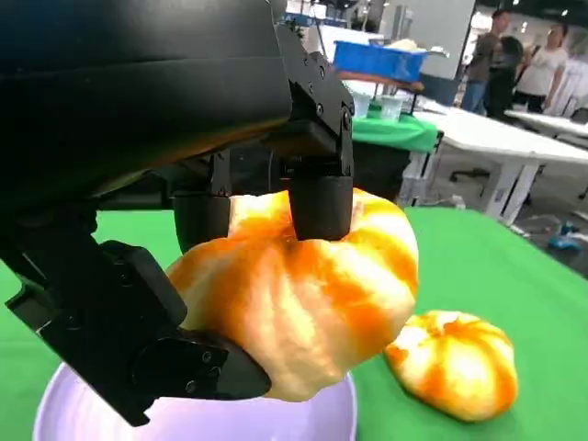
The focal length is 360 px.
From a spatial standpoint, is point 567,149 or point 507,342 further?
point 567,149

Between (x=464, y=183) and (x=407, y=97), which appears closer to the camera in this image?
(x=407, y=97)

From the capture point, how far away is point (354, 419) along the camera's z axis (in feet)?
0.762

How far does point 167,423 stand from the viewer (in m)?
0.233

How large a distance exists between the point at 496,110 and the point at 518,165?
192.0cm

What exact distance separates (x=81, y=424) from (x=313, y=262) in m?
0.212

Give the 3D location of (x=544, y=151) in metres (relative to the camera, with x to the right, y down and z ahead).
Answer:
(0.730, -0.212, 1.065)

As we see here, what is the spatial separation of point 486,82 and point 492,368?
2992 mm

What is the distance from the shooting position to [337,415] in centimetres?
24.5

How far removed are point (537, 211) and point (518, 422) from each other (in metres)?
2.931

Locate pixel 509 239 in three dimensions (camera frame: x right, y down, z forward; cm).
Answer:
(33.0, 2.7, 56.3)

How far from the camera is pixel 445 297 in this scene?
405 millimetres

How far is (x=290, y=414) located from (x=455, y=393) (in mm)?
118

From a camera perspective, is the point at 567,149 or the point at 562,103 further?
the point at 562,103

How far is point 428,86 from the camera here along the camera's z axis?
1.328 metres

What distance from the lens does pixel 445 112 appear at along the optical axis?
1531 millimetres

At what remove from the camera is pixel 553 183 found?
11.205 feet

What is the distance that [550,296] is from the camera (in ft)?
1.410

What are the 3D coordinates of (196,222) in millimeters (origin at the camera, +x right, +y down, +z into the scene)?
(-39, 0, 137)

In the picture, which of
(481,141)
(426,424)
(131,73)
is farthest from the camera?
(481,141)

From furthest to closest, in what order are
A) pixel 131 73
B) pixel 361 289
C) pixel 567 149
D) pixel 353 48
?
pixel 567 149, pixel 353 48, pixel 361 289, pixel 131 73

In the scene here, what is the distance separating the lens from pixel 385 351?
0.305 meters

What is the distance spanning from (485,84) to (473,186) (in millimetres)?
821
